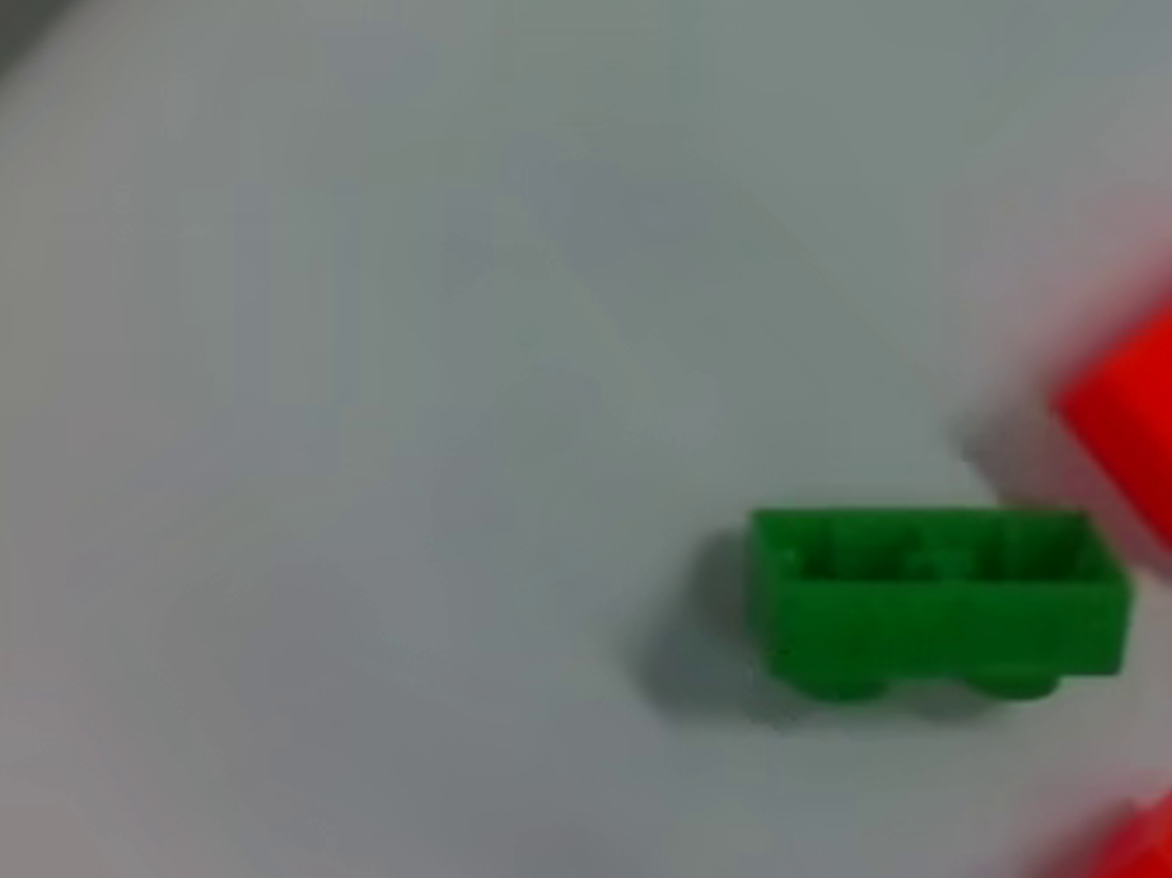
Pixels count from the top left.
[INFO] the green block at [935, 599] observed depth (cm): 18.0
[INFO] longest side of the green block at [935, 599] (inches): 1.3
